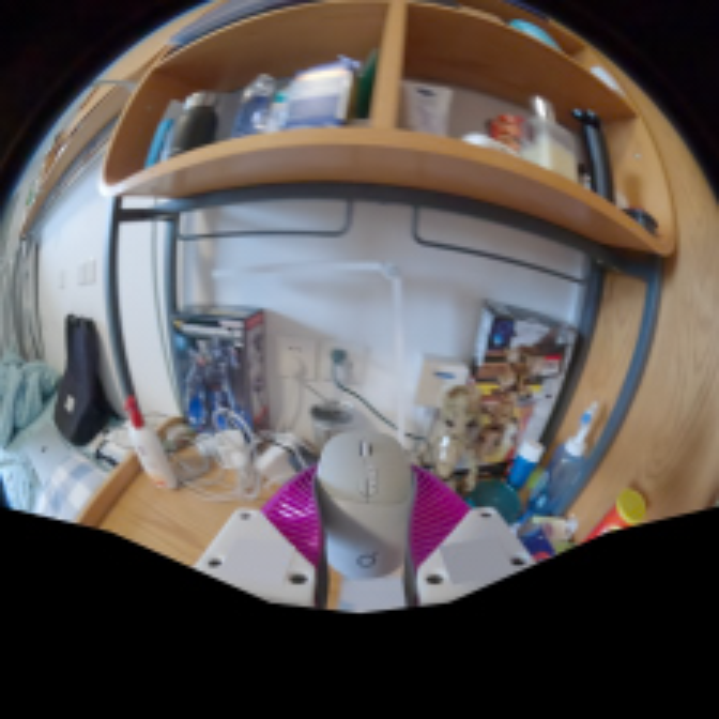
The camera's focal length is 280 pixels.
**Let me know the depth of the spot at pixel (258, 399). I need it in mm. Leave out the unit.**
563

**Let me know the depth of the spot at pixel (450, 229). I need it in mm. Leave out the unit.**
433

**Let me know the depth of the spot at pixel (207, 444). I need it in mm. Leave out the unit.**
537

